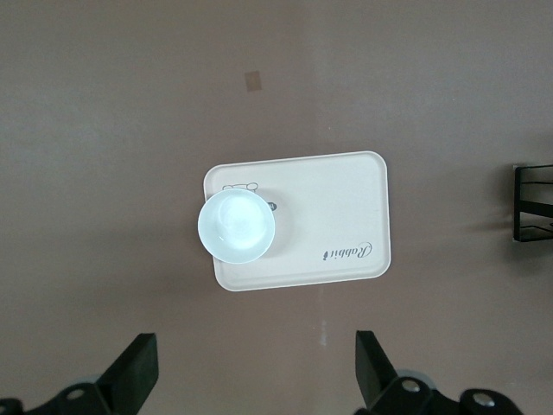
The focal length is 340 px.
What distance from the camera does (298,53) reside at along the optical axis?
0.533 m

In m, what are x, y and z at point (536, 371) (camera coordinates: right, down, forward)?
(0.483, 0.301, 0.626)

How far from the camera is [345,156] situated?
0.559 m

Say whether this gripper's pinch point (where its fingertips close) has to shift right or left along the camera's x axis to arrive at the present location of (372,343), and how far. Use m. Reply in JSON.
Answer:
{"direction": "right", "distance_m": 0.048}

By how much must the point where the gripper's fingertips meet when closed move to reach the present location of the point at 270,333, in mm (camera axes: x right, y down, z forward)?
(-5, 159, 443)

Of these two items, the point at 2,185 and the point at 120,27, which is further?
the point at 2,185

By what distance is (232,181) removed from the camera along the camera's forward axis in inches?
22.16

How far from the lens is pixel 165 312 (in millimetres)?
598

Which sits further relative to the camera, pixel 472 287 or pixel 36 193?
pixel 472 287

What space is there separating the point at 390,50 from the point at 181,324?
588 mm

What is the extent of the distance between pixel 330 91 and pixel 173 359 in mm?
548

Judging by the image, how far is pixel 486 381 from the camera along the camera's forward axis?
0.628 meters

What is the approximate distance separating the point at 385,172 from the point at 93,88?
19.61 inches

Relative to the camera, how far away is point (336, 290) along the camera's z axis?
0.596 meters

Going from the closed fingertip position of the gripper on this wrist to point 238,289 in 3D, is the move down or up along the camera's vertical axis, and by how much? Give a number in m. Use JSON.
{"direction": "down", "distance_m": 0.075}

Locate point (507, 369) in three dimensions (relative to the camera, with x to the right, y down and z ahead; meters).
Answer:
(0.430, 0.298, 0.625)

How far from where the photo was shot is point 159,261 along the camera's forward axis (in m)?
0.583

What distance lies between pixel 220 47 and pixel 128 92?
16.6 centimetres

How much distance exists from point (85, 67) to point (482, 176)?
68.0 cm

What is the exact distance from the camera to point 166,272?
1.923 feet

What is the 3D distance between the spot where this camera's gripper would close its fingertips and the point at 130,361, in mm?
61

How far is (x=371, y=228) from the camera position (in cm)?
57.9

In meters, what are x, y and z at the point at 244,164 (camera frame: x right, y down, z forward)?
(-0.058, -0.077, 0.558)

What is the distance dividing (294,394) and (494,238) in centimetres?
46.2
